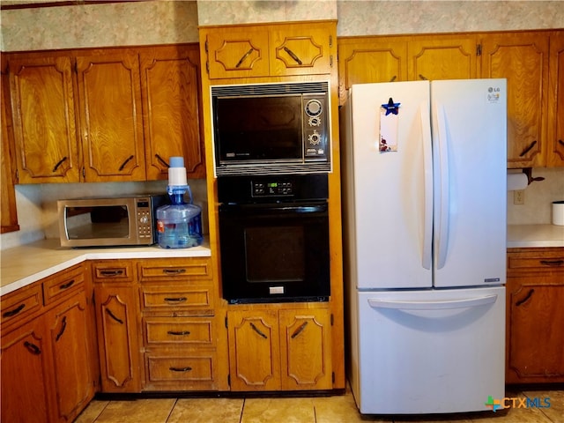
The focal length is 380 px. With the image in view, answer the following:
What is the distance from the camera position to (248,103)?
6.74ft

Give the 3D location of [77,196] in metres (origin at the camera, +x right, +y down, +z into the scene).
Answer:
(-1.48, -0.11, 2.74)

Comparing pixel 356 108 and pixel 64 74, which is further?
pixel 64 74

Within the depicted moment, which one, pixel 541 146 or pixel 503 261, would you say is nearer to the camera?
pixel 503 261

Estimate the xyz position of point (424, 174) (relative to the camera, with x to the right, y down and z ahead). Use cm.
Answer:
(67, -18, 178)

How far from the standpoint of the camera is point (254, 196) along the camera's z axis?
2.06 metres

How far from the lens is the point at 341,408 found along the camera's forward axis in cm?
210

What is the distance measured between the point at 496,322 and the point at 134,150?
2.31 meters

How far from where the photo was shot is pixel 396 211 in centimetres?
185

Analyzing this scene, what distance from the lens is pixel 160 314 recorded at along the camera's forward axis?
2.20 m

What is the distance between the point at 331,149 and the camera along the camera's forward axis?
2076 millimetres

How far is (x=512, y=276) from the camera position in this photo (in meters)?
2.12

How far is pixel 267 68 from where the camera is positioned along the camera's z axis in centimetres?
208

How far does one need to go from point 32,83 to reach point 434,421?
3.09 metres

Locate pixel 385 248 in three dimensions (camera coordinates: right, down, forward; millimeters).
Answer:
(514, 182, 1872)

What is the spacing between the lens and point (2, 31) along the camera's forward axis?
7.77ft

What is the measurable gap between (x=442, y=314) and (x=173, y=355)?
1.51 m

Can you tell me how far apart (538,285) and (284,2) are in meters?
2.11

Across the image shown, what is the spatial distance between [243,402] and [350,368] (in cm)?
66

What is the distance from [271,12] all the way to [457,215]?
56.8 inches
